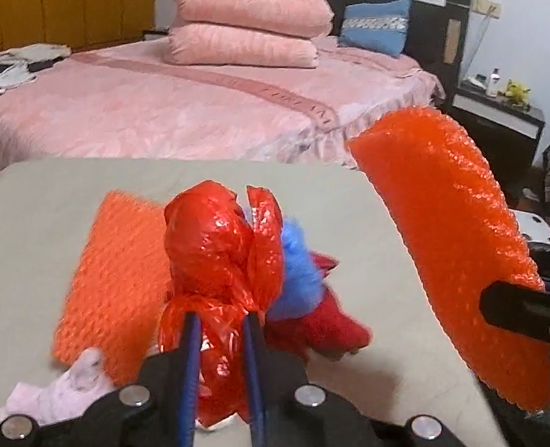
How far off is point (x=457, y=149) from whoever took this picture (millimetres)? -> ~149 millimetres.
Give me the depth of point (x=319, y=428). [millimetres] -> ~68 millimetres.
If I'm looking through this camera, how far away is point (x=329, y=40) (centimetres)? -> ~201.7 centimetres.
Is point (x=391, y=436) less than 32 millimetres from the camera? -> No.
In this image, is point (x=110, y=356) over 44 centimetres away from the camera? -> No.
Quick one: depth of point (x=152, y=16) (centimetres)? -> ~318.5 centimetres.
